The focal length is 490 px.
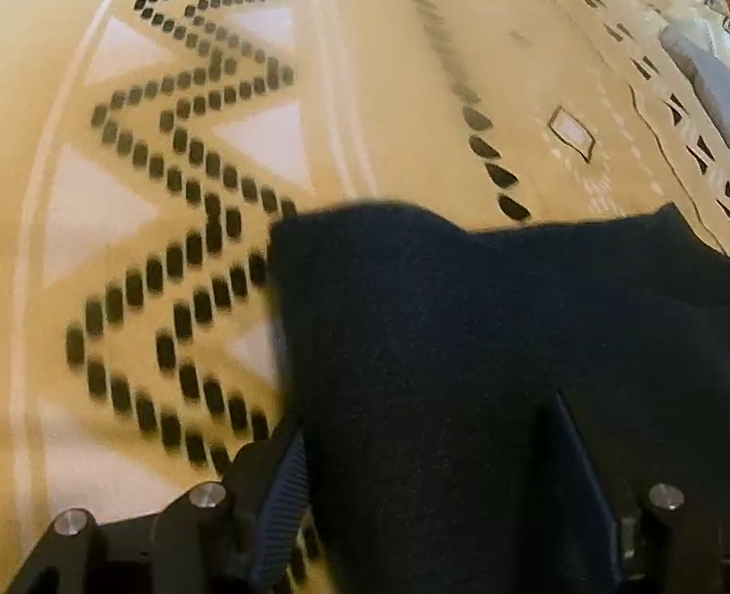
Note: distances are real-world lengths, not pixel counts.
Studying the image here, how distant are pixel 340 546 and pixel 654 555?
60 millimetres

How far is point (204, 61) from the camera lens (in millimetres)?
152

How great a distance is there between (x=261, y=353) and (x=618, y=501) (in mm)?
83

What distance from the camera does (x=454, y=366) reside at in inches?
4.12

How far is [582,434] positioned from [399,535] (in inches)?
1.56

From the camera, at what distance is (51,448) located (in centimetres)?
8.1

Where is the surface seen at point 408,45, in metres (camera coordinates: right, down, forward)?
(0.019, -0.126, 0.219)

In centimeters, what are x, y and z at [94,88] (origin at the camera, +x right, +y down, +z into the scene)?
(-8.8, -6.4, 12.6)

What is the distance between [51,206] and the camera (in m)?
0.105

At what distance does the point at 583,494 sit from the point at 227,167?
12.3cm

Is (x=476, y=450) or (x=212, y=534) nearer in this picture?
(x=212, y=534)

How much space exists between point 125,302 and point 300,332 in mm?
43

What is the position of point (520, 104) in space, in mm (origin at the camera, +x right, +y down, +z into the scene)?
(84, -107, 244)

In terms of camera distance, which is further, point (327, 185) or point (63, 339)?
point (327, 185)

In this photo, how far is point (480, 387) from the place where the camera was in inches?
4.08

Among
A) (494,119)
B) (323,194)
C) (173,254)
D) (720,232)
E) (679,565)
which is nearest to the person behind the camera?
(679,565)

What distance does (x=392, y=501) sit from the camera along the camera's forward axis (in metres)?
0.087

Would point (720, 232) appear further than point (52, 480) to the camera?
Yes

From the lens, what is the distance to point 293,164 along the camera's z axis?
5.77 inches

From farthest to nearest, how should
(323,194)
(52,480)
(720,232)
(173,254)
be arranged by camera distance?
(720,232) → (323,194) → (173,254) → (52,480)

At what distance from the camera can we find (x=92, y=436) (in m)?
0.086

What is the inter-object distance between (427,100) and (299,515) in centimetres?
17.7

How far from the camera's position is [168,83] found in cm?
14.1
